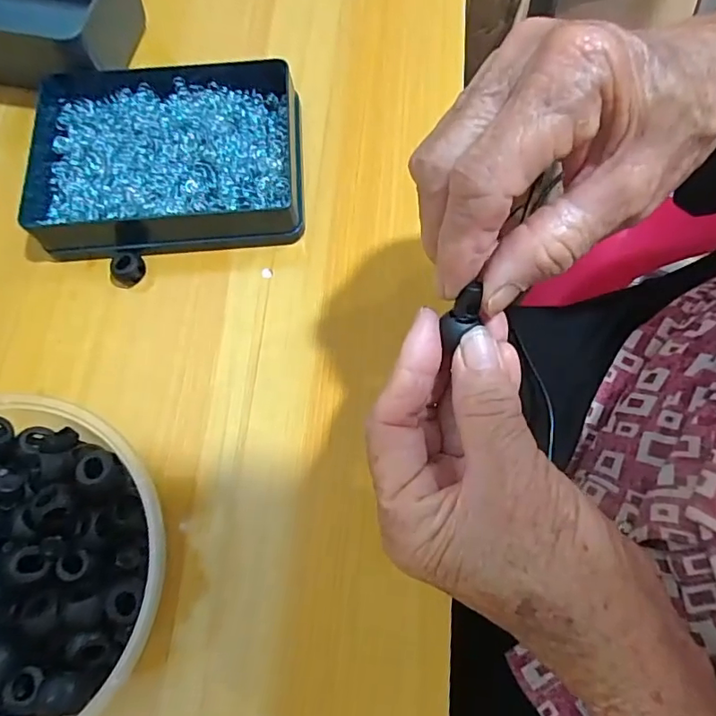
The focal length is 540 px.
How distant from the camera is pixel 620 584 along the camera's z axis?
158mm

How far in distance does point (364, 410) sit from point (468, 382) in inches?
4.11

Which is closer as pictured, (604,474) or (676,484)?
(676,484)

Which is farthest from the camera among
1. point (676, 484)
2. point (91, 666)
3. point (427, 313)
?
point (676, 484)

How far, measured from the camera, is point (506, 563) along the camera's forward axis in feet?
0.541

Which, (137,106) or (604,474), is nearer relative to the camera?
(604,474)

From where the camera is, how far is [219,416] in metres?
0.288

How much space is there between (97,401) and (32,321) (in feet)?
0.214

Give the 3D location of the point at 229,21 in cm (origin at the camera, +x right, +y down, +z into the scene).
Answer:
(-9.4, -25.0, 40.4)

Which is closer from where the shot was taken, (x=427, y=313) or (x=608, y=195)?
(x=608, y=195)

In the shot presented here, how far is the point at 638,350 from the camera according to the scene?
330mm

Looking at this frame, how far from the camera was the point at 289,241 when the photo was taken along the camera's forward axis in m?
0.314

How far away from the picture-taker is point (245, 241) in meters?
0.317

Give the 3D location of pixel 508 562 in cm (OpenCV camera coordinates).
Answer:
(4.7, 6.3, 16.5)

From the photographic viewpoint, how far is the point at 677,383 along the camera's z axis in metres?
0.284

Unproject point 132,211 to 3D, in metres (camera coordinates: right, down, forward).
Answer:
(-0.124, -0.081, 0.308)

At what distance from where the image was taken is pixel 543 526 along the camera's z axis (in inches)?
6.38

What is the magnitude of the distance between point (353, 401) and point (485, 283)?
12.1 centimetres

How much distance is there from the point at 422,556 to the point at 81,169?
29.2cm

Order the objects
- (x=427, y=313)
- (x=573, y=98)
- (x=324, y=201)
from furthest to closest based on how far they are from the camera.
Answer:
(x=324, y=201) > (x=427, y=313) > (x=573, y=98)

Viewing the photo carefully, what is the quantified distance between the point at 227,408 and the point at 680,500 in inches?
8.95

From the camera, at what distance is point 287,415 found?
28.7cm

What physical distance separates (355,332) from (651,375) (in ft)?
0.572
